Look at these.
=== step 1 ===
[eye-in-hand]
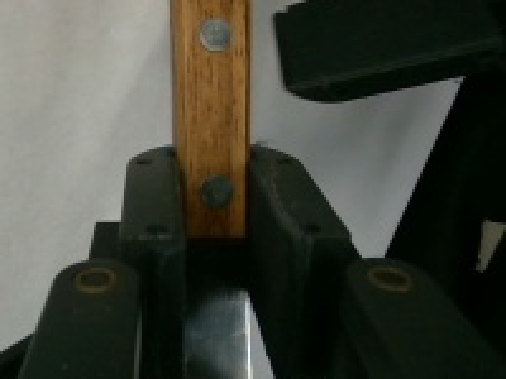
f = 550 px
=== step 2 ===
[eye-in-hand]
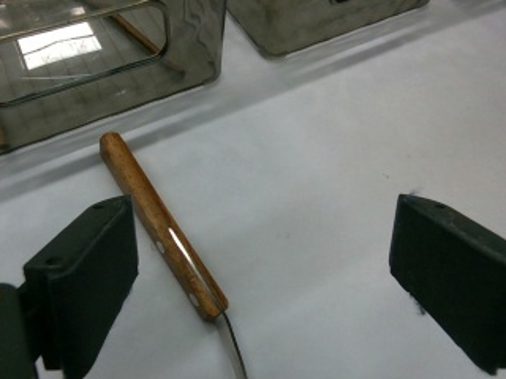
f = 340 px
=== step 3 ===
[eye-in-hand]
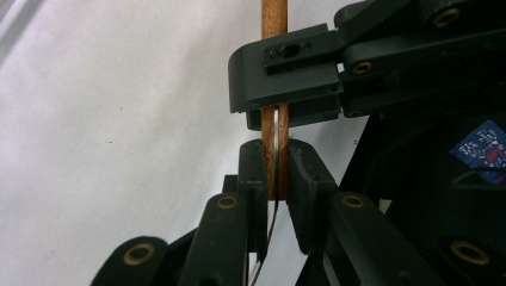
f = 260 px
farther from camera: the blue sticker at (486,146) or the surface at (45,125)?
blue sticker at (486,146)
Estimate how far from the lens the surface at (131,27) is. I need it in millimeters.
161
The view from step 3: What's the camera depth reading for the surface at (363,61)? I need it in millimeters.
79
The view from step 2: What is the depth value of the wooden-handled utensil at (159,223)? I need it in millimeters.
148
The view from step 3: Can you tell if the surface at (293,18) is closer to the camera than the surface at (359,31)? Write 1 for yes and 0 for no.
0
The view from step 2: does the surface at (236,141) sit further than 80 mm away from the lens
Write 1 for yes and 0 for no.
1
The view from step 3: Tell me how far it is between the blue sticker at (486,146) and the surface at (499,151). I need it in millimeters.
9
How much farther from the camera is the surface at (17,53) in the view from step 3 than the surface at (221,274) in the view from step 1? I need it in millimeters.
62
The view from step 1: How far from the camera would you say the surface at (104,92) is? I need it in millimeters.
149
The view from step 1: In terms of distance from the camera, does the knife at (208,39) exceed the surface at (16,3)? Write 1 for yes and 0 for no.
0
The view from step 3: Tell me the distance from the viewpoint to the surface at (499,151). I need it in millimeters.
191
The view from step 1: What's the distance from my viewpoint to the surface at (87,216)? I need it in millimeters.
147
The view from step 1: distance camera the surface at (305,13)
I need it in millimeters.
122
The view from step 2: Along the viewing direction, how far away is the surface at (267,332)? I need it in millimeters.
146
